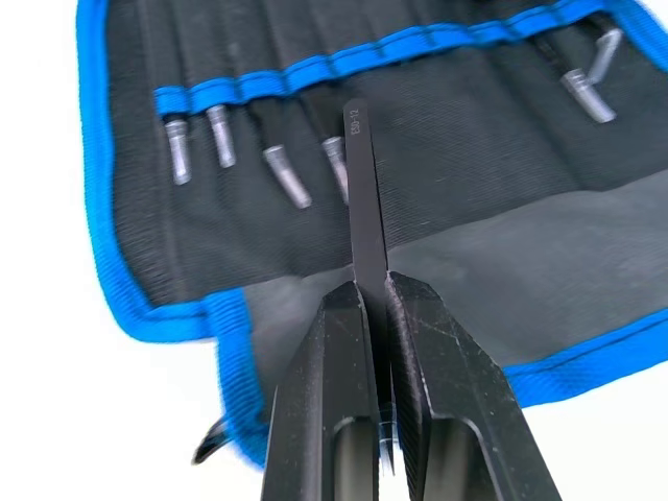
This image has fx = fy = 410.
**Question:** What depth does the camera see the spot at [454, 24] at, in millimetres? Tell me briefly.
**Answer:** Its depth is about 163 millimeters.

**Question:** How long would a straight line from the spot at [30, 279] to the spot at [234, 97] be, in millimetres? Tell me briefly.
**Answer:** Around 87 millimeters, point to point.

**Question:** Estimate depth: the spot at [234, 97]. Answer in millimetres. Tell me briefly.
**Answer:** Depth: 147 millimeters.

**Question:** Tell me how far into the scene the spot at [237, 87] sits, measured from the camera. Answer in millimetres. Tell me briefly.
**Answer:** It's about 149 millimeters away.

